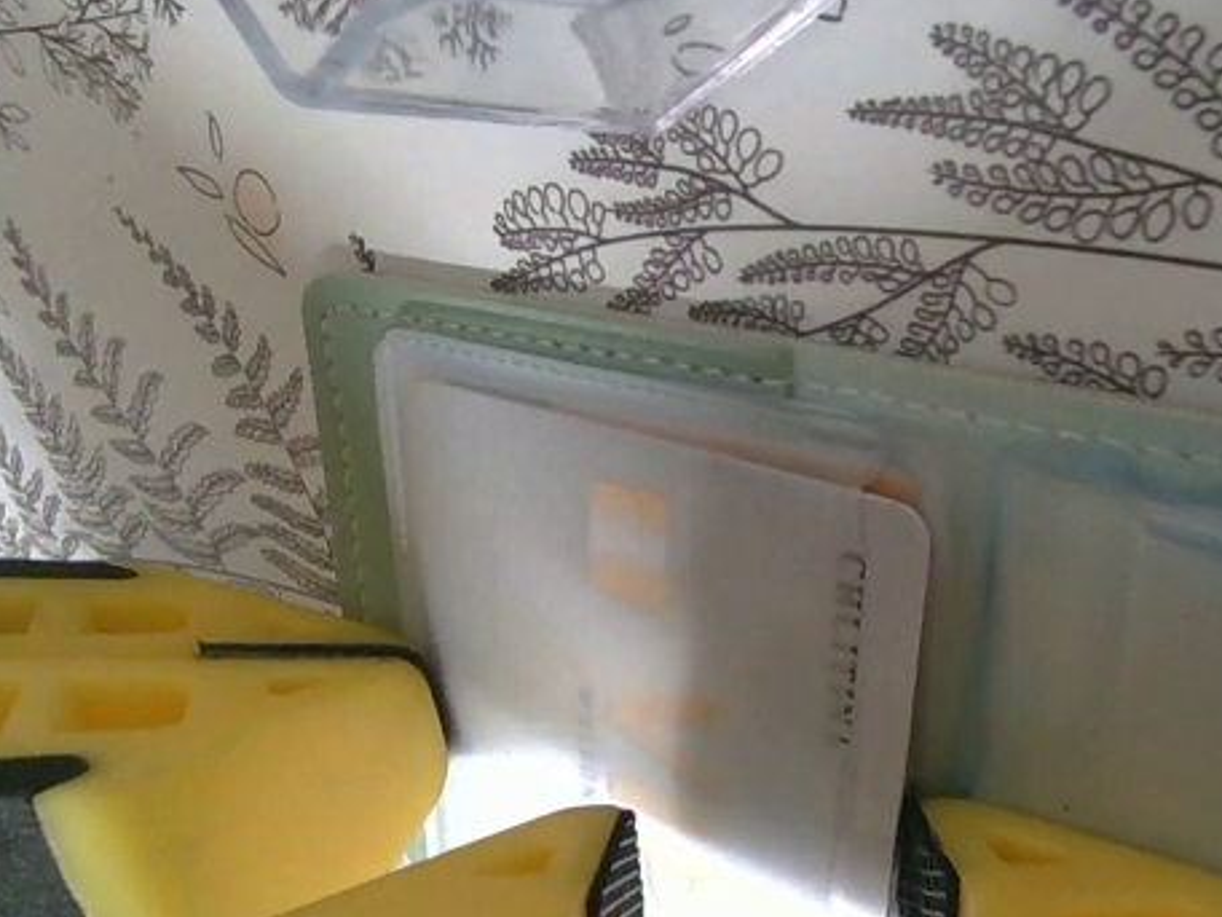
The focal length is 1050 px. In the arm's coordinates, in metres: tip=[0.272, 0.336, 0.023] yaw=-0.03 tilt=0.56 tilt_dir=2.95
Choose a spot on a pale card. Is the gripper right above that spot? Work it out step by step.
Pale card: pixel (698, 666)
Where the gripper would land: (794, 822)
Error right in the image: about -0.010 m
Error up in the image: about 0.013 m
Image right, in the arm's axes = (cos(yaw), sin(yaw)) = (cos(-0.03), sin(-0.03)) = (1.000, -0.030)
Image up, in the arm's axes = (-sin(yaw), cos(yaw)) = (0.030, 1.000)
Move = error right * image right + error up * image up = -0.010 * (1.000, -0.030) + 0.013 * (0.030, 1.000) = (-0.010, 0.013) m
New position = tip + move = (0.272, 0.336) + (-0.010, 0.013) = (0.262, 0.349) m
Distance to move = sqrt((-0.010)^2 + 0.013^2) = 0.016 m
Lined up (within 0.02 m)? 0.016 < 0.02, so yes
